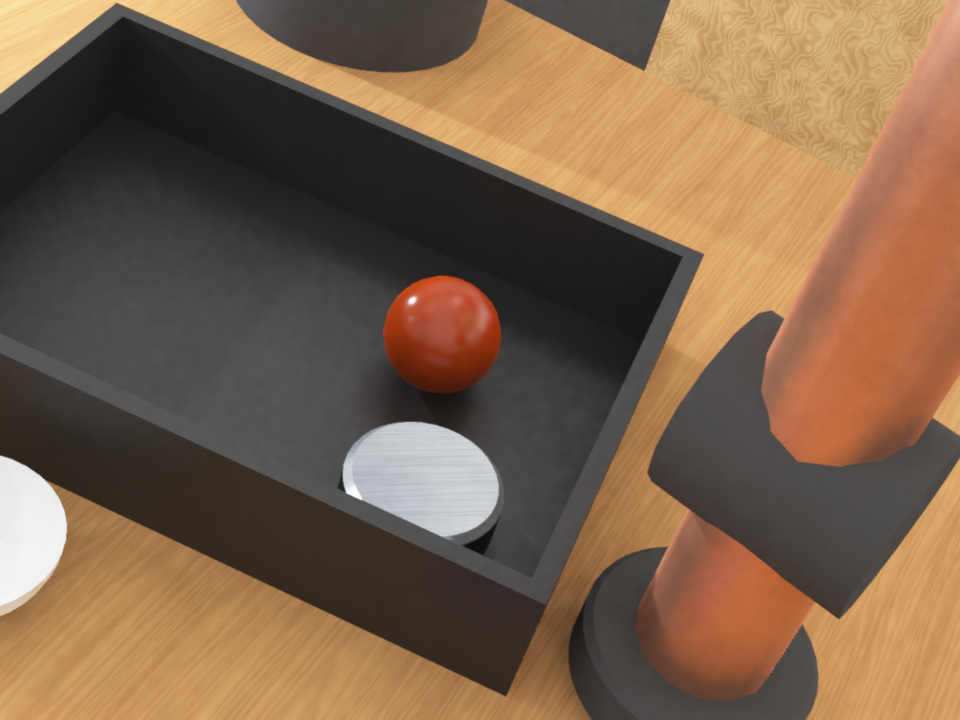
1. How far from the camera would you say the ball at (442, 334) is?
830 millimetres
2. I need the actual distance from the point at (98, 271) to the point at (721, 712), not the on-screen one.
433 millimetres
3. How far back from the lens is the can at (427, 480)?
779 millimetres
4. How far from the can at (427, 480) is the ball at (442, 334)?
92 millimetres
5. Estimate the depth separation of the point at (649, 400) relative to the point at (442, 576).
215 millimetres
